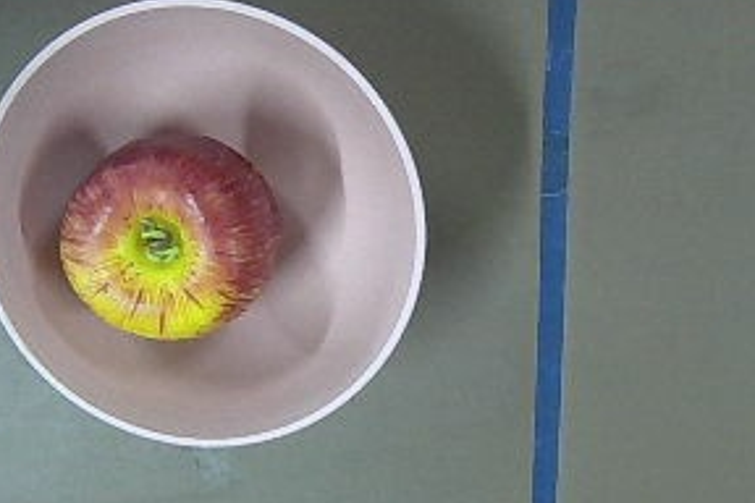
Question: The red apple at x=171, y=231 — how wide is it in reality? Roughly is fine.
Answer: 0.07 m

